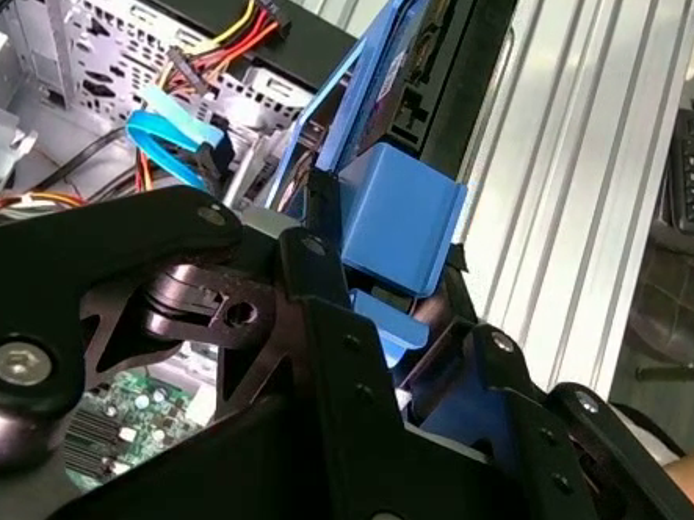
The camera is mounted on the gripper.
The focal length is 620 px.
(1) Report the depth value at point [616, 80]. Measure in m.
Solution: 0.612m.
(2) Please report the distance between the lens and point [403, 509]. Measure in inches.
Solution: 2.7in.
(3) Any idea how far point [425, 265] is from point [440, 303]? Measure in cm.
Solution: 0.9cm.
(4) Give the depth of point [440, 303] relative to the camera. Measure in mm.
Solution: 135mm.
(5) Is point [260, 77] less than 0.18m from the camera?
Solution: Nope.
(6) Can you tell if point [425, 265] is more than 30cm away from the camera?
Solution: Nope.
